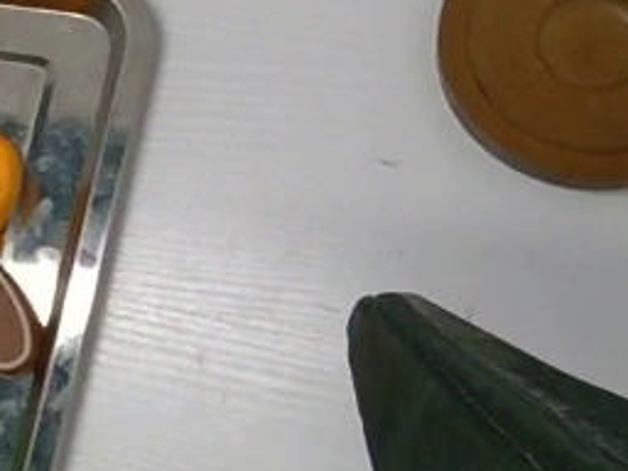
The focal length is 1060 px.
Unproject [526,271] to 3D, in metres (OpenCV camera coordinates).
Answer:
(0.072, 0.012, 0.405)

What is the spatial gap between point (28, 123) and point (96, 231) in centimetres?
5.9

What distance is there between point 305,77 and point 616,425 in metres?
0.334

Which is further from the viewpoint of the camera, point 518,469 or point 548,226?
point 548,226

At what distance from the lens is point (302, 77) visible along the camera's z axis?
1.396 feet

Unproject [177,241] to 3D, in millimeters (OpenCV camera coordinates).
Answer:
(-53, 2, 412)

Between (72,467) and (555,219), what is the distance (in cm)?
19.7

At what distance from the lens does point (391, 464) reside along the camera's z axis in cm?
14.2

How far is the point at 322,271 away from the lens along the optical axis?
407mm

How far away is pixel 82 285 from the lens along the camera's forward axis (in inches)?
15.77

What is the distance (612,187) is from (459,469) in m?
0.303

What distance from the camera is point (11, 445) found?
0.394 metres

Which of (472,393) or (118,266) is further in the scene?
(118,266)

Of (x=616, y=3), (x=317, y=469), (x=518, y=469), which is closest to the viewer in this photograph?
(x=518, y=469)

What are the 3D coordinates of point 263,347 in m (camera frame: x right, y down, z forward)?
(-0.020, 0.041, 0.402)

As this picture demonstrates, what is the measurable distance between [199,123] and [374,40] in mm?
75

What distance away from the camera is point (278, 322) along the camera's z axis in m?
0.403

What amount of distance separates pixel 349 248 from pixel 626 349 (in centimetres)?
9.8

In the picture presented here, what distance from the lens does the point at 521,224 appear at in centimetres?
40.9

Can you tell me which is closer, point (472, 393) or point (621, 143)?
point (472, 393)

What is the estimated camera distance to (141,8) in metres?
0.426

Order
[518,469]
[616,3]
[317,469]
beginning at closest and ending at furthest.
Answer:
[518,469] → [317,469] → [616,3]

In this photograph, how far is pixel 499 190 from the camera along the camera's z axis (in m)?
0.412
